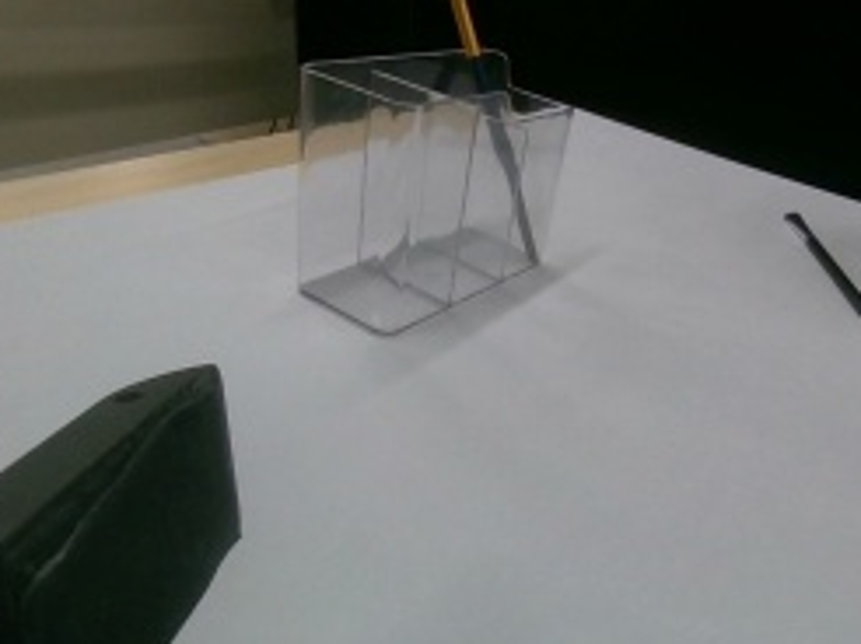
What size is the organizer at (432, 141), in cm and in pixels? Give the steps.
True size ≈ 12.6 cm
Edges: (434, 54), (434, 313)
Apparent size = 313 - 54 = 259 px
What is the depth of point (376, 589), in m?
0.21
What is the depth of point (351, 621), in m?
0.20
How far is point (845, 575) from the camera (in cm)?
25.1
